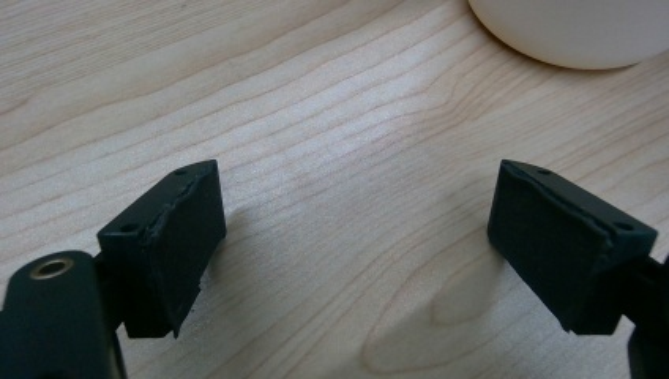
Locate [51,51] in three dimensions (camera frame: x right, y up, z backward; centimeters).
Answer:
(-10.8, 5.3, -12.9)

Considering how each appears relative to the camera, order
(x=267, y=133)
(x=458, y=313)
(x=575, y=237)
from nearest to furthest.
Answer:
(x=575, y=237) → (x=458, y=313) → (x=267, y=133)

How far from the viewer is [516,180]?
82mm

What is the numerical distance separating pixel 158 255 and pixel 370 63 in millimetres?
100

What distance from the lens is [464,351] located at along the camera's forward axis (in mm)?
89

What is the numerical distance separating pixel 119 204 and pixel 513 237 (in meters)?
0.114

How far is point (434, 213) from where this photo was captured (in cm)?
10.5

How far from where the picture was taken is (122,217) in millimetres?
65

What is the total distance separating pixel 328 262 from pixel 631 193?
0.324ft

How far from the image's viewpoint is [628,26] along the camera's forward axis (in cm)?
10.9

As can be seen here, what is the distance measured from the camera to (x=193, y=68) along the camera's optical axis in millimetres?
127

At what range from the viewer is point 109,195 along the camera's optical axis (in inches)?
4.20

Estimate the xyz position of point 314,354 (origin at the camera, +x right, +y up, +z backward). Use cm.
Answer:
(-0.5, -4.3, -8.9)

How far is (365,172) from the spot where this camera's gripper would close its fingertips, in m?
0.006

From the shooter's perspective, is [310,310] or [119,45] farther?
[119,45]

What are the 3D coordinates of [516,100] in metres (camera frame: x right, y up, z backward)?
(0.066, 0.032, -0.123)

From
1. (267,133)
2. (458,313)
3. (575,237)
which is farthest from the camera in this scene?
(267,133)

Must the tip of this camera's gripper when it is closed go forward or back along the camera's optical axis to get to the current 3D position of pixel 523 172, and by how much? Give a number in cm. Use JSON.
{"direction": "back", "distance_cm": 2.5}

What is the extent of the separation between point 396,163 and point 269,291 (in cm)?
5.6

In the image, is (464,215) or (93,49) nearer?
(464,215)

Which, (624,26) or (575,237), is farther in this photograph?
(624,26)

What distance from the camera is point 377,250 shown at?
0.100 metres

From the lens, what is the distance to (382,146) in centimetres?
11.5

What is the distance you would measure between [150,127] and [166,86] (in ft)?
0.058

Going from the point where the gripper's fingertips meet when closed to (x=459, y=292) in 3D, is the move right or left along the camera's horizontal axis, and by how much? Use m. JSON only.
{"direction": "right", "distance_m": 0.030}

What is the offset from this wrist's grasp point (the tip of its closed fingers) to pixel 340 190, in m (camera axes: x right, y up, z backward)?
(-0.003, -0.005, 0.000)

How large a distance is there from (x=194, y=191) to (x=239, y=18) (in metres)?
0.093
